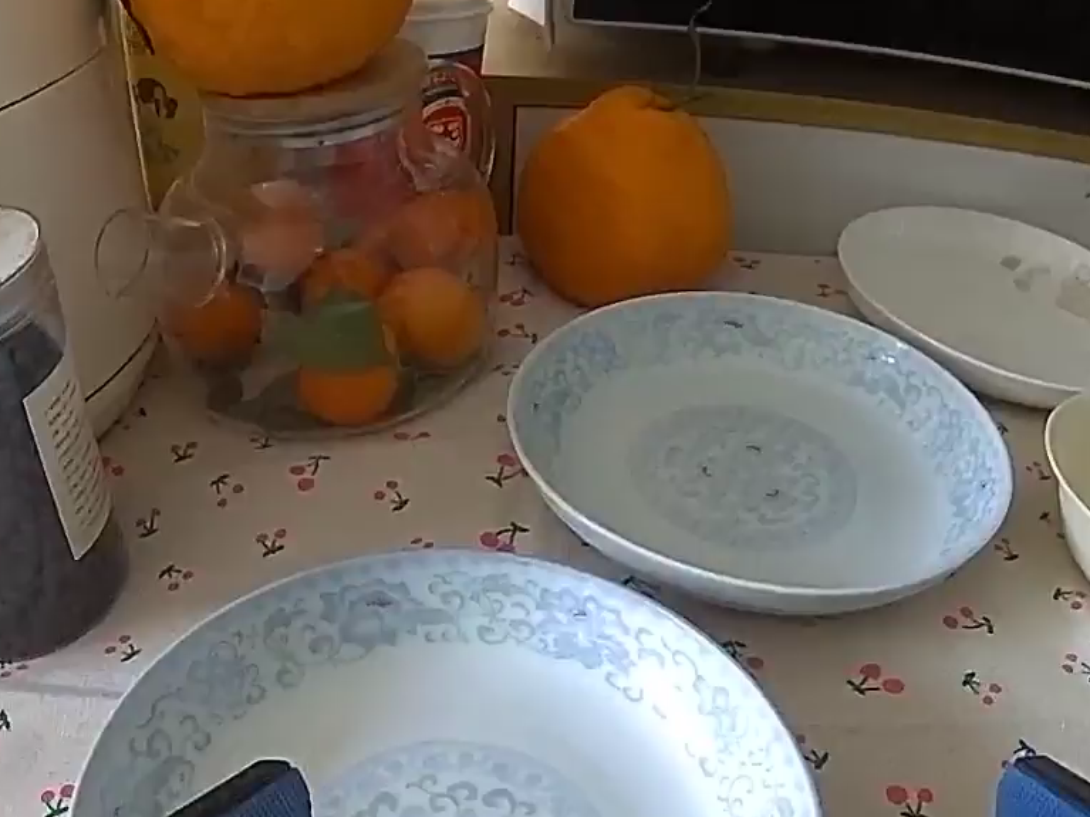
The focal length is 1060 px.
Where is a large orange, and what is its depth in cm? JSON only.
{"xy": [626, 199], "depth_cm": 41.6}
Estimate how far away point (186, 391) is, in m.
0.38
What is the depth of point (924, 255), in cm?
52.0
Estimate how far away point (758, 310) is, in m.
0.42
